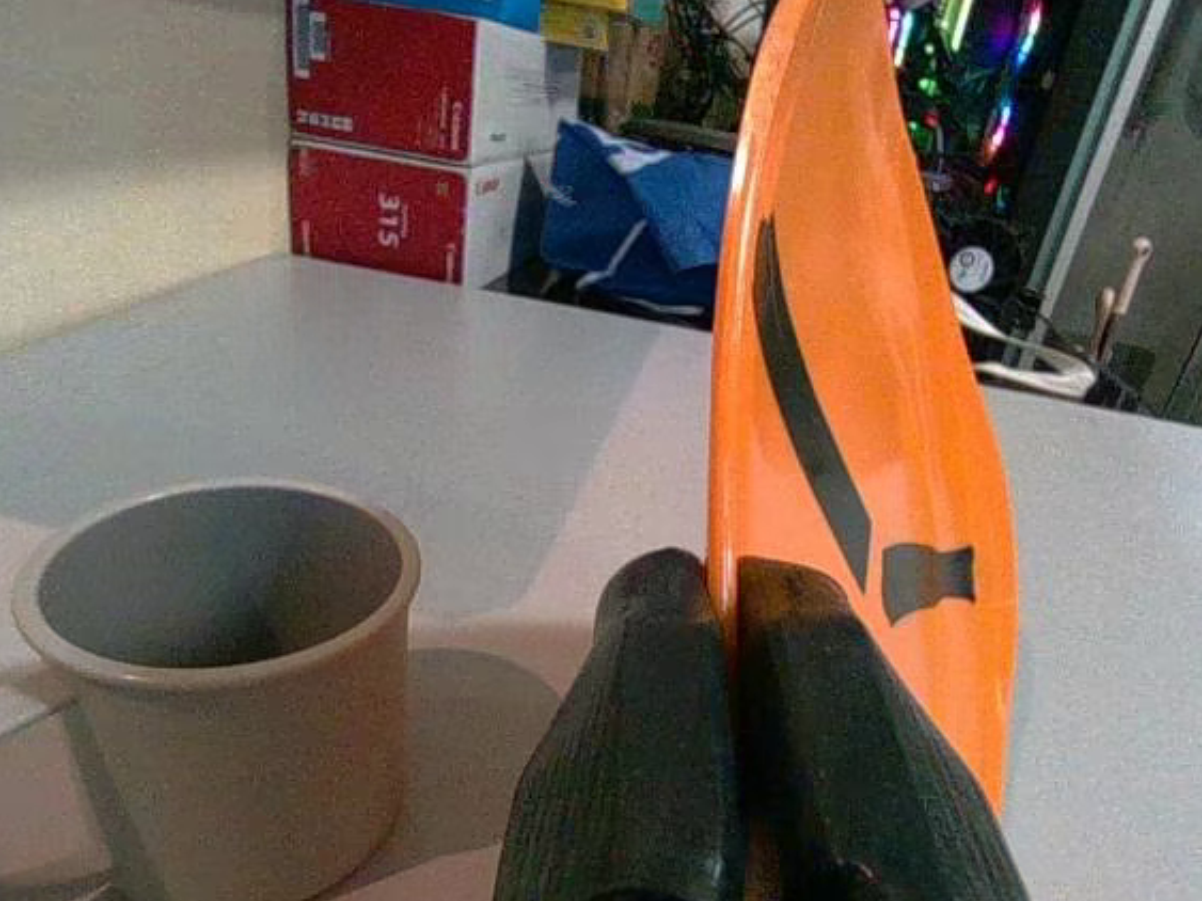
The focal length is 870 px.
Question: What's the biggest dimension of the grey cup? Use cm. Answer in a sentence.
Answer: The overall length of the grey cup works out to 10.8 cm.

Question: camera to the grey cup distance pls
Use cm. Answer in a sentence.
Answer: Seen from the camera, the grey cup lies at a depth of 16.8 cm.

